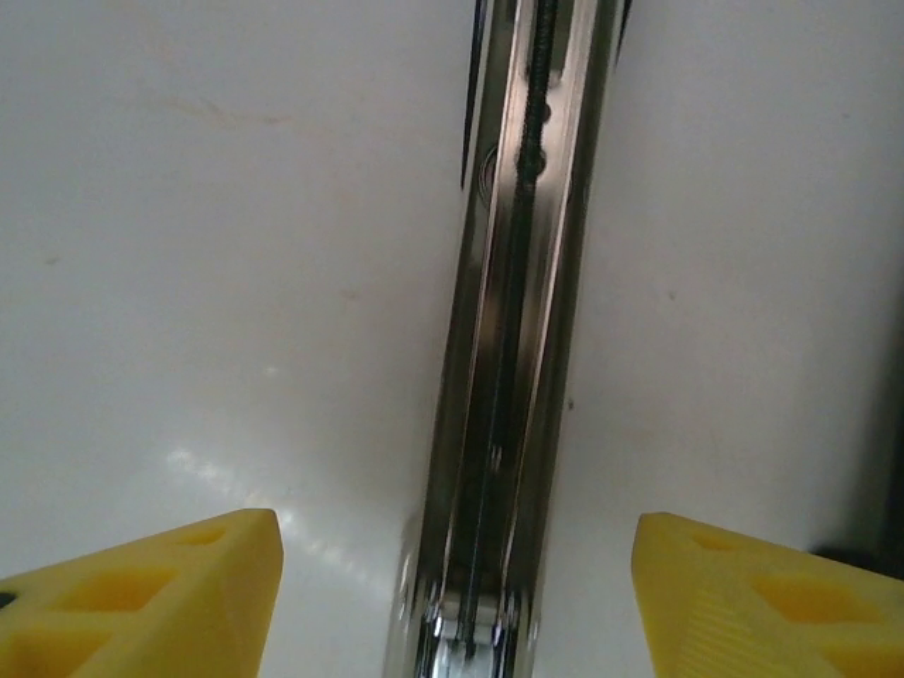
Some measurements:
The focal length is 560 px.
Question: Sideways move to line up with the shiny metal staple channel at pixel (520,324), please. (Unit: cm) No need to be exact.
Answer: 1 cm to the right

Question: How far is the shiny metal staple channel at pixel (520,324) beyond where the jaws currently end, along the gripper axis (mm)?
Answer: Approx. 17 mm

